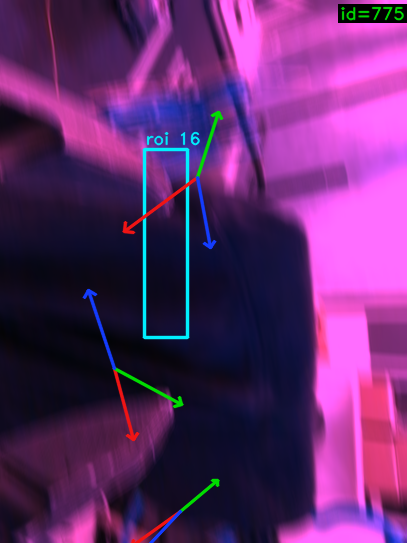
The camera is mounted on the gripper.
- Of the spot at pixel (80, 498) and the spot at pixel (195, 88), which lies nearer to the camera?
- Out of the spot at pixel (80, 498) and the spot at pixel (195, 88), closest to the camera is the spot at pixel (80, 498).
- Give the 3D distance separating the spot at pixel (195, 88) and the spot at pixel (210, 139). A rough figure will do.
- The segment joining the spot at pixel (195, 88) and the spot at pixel (210, 139) has a length of 3 inches.
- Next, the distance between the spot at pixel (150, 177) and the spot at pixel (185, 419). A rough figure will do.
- The real-world distance between the spot at pixel (150, 177) and the spot at pixel (185, 419) is approximately 7 inches.
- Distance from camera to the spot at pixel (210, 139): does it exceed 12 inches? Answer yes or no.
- Yes.
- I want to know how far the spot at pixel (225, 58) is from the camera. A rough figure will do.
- From the viewpoint of this photo, the spot at pixel (225, 58) is 19 inches away.
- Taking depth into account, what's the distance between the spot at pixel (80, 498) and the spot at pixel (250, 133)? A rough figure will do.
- In the real scene, the spot at pixel (80, 498) and the spot at pixel (250, 133) are separated by 21 inches, point to point.
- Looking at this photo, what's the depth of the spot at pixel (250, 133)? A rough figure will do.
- In camera coordinates, the spot at pixel (250, 133) has a depth of 20 inches.
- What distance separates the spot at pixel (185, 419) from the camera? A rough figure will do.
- Measured from the camera, the spot at pixel (185, 419) is 9 inches away.
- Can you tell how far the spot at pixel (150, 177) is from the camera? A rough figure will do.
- The spot at pixel (150, 177) lies at roughly 3 inches from the camera.
